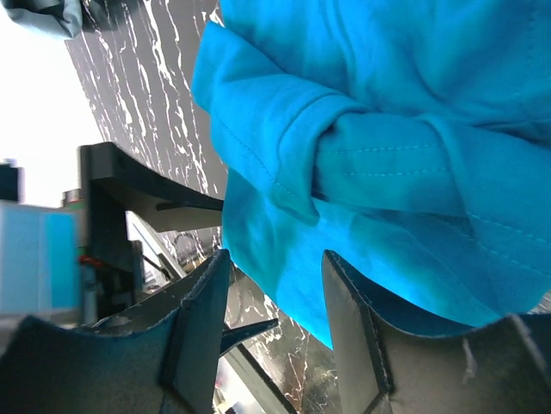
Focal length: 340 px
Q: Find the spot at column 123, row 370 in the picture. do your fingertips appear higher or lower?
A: higher
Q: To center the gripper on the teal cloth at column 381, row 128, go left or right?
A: right
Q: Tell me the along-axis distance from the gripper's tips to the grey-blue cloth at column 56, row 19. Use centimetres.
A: 33.8 centimetres
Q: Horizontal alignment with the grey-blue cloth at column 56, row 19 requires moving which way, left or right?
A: left
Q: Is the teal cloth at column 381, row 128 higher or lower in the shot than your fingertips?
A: higher
